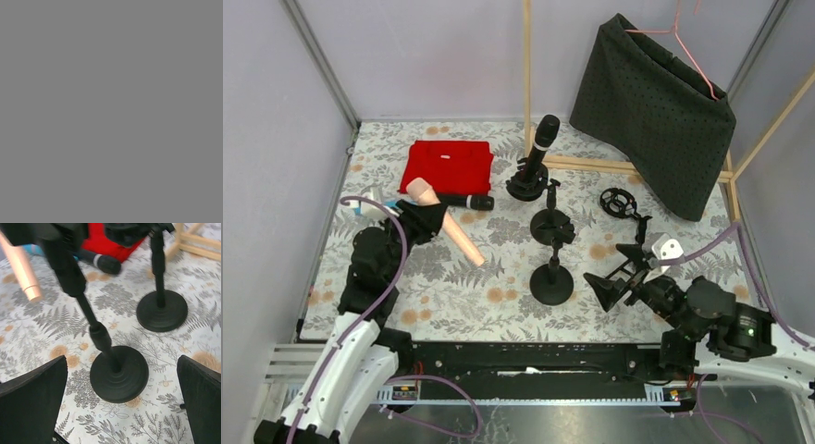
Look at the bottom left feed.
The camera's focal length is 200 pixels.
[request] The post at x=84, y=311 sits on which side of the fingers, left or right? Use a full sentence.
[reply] To center on the post at x=84, y=311, the arm must translate left.
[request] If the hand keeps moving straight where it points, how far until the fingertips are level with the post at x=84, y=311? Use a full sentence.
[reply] Projected onto the approach axis, the distance from the fingertips to the post at x=84, y=311 comes to 3.1 inches.
